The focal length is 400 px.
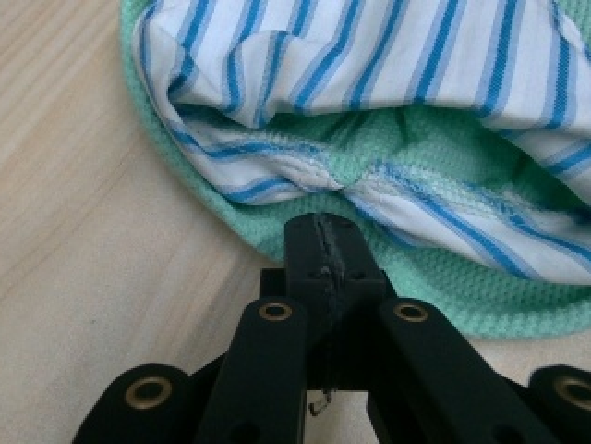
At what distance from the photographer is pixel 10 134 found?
11.9cm

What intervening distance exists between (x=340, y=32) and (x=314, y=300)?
0.208ft

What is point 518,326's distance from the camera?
0.306ft

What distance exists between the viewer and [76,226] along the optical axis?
0.366 feet

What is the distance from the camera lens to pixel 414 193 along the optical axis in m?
0.09

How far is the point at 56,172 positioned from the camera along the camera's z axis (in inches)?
4.58

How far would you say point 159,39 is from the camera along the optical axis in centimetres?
9.1

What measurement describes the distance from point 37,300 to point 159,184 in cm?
4.5

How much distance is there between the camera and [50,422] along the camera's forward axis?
9.5cm

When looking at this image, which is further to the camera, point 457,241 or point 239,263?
point 239,263

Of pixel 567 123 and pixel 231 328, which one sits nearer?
pixel 567 123

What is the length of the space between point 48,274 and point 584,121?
0.13 meters

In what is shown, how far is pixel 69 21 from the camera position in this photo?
0.442 feet

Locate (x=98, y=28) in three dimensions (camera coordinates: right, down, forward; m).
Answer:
(-0.068, -0.067, 0.135)

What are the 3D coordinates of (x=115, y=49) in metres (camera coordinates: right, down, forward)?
(-0.061, -0.059, 0.133)

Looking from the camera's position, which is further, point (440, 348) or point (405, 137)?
point (405, 137)

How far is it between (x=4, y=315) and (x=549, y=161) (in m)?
0.14
